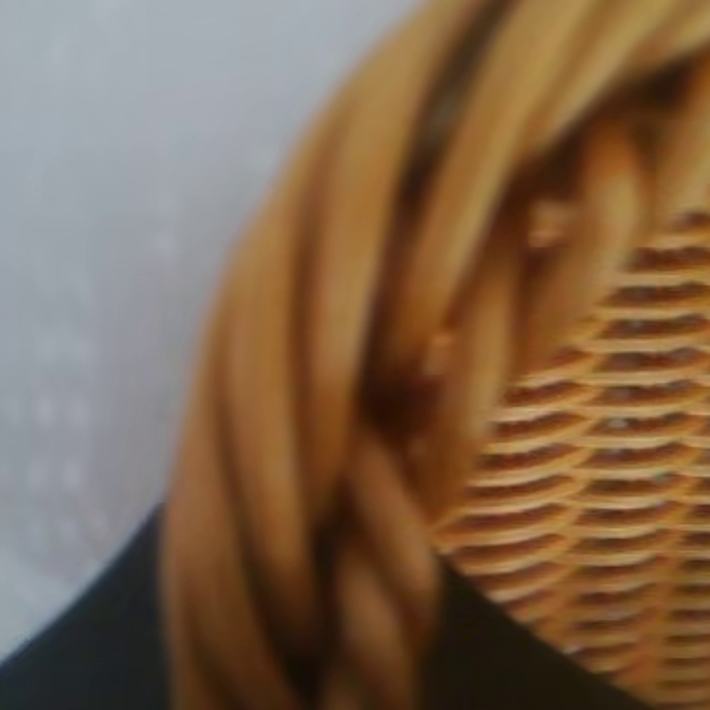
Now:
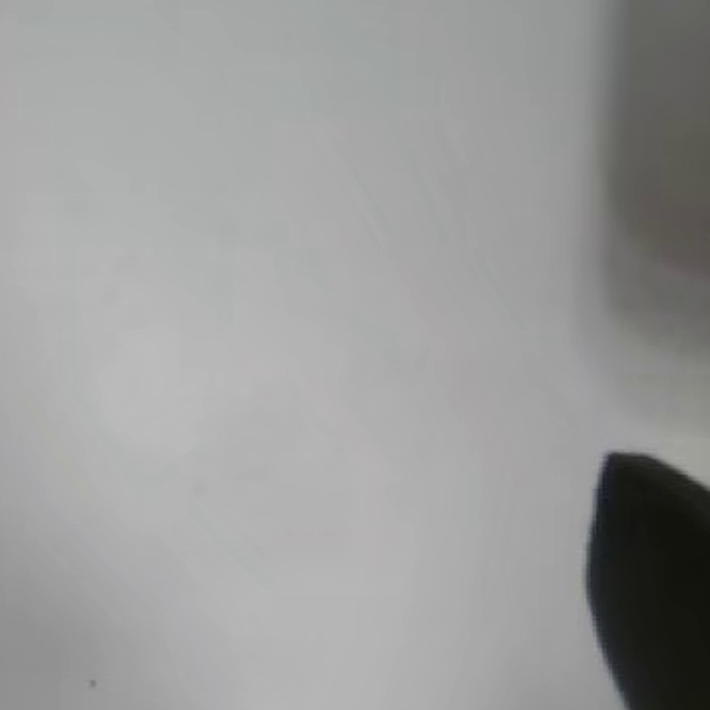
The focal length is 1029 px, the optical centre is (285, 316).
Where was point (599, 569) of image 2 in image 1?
on the gripper
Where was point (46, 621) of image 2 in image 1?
out of view
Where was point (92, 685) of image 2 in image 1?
out of view
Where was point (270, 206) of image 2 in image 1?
out of view
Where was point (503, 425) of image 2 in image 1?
out of view
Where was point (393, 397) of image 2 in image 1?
out of view
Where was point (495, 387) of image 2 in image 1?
out of view
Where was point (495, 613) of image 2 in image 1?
out of view
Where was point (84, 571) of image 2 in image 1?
out of view
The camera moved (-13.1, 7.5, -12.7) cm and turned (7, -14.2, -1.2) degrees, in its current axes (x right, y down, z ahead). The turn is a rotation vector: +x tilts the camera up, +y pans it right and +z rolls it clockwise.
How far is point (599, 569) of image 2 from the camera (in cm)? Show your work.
Same point in image 1: it moves with the camera, so can't triangulate
Depth by eye ≈ 12.3 cm
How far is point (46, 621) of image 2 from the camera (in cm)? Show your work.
Same point in image 1: out of view, so can't triangulate
Depth by eye ≈ 33.2 cm
